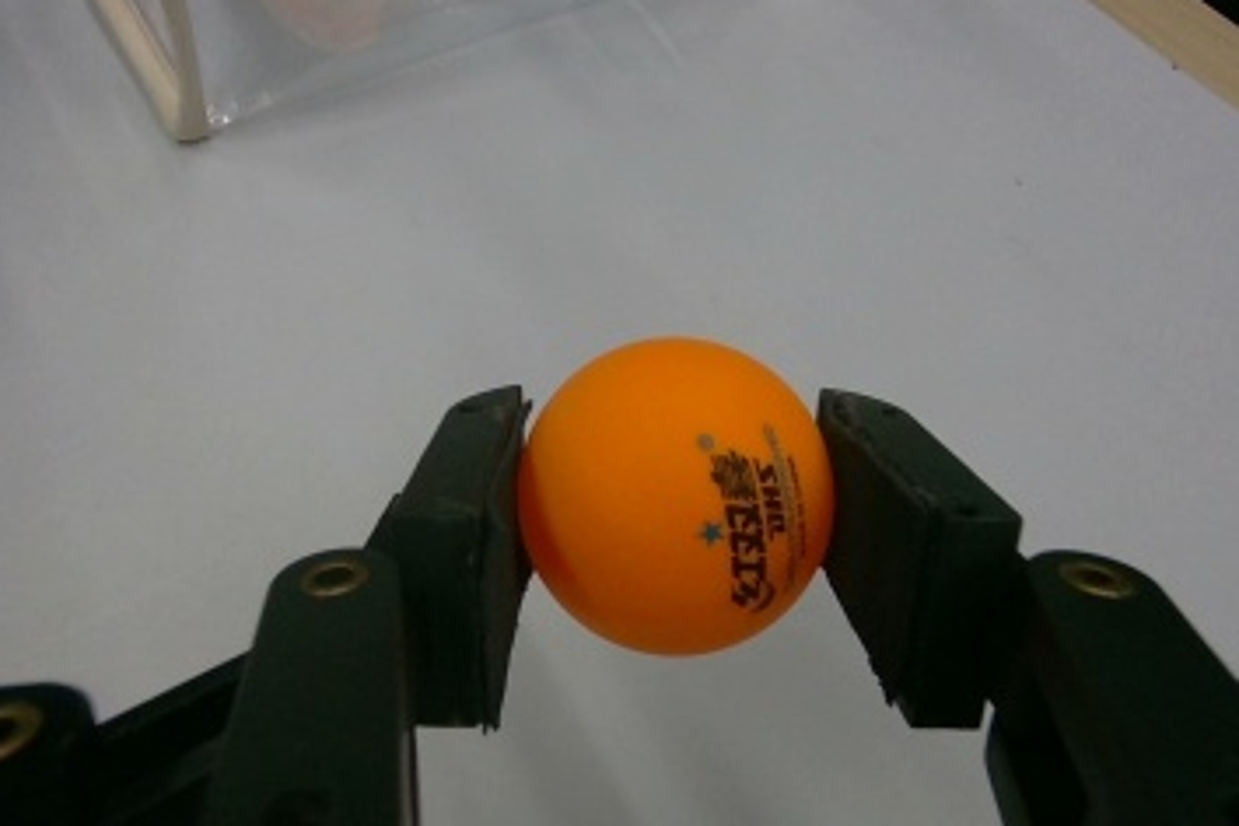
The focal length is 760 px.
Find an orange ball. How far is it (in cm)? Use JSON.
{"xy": [673, 477], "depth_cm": 7.2}
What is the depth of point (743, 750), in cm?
16.3
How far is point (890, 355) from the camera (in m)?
0.218
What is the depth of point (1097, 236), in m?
0.250
